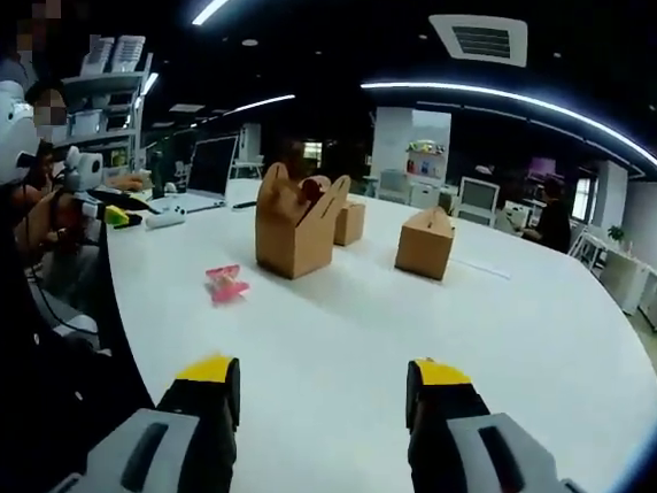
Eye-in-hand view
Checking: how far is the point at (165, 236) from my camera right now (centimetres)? 49.8 centimetres
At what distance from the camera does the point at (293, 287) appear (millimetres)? 347 millimetres
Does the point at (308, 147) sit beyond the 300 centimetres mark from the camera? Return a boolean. True
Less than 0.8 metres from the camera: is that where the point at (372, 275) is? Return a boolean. True
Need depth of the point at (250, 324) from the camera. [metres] 0.259 metres
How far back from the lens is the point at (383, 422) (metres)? 0.154 metres
